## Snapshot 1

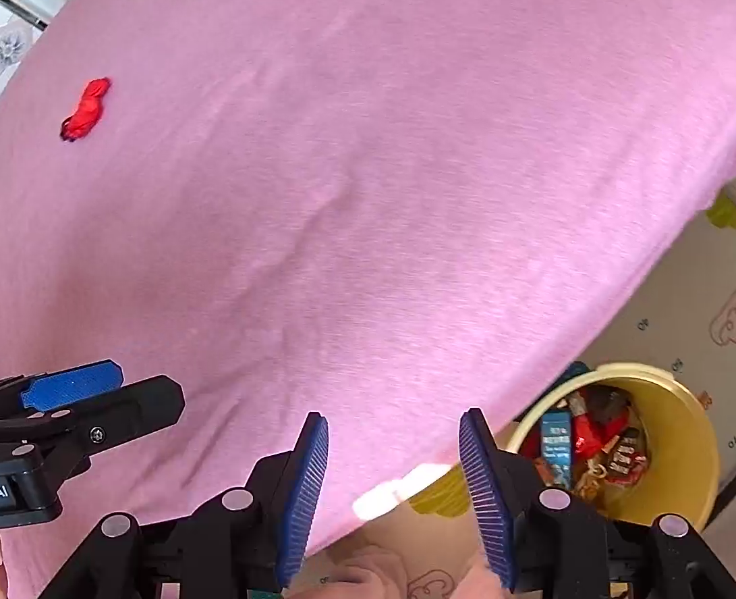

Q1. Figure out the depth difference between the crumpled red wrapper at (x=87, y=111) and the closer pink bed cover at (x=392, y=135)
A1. About 17.8 centimetres

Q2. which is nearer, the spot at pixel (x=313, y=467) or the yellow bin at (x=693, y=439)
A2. The spot at pixel (x=313, y=467)

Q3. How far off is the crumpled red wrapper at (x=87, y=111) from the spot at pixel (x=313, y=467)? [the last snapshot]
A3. About 60.9 centimetres

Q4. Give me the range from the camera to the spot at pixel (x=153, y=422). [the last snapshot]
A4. About 12.8 centimetres

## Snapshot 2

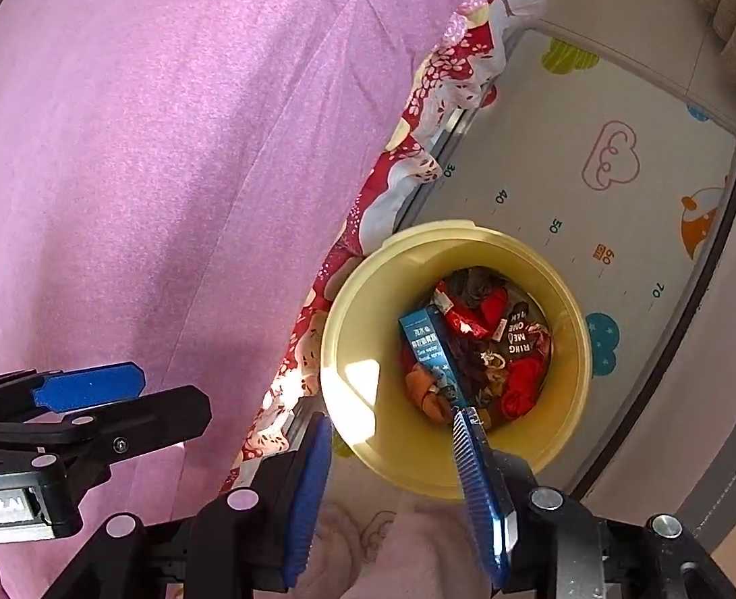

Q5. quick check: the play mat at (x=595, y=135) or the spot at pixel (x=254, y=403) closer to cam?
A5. The spot at pixel (x=254, y=403)

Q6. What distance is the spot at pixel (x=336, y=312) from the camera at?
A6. About 45.3 centimetres

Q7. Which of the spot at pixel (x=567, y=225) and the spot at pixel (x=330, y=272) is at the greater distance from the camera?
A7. The spot at pixel (x=567, y=225)

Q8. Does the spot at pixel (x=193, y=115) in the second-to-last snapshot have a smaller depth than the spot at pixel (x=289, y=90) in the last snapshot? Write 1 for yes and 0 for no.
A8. 0

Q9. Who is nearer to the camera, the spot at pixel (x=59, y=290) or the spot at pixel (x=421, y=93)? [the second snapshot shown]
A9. The spot at pixel (x=59, y=290)

